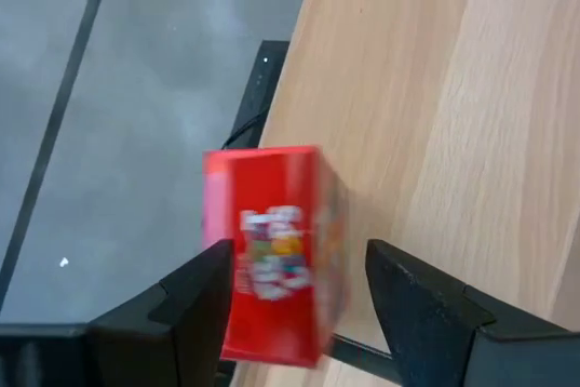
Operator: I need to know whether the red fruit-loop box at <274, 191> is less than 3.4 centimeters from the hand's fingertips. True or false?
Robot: true
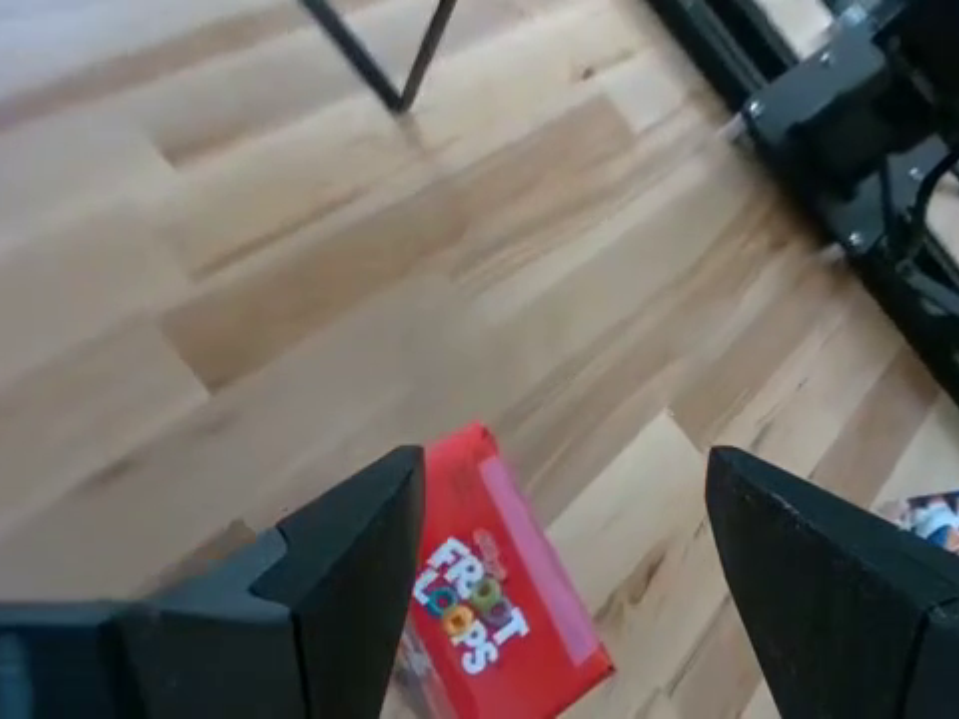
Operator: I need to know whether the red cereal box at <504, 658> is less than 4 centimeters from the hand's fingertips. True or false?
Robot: false
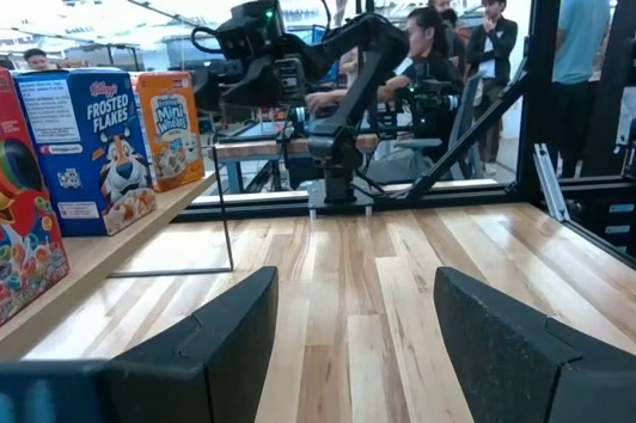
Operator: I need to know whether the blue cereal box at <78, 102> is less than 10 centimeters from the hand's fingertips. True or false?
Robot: false
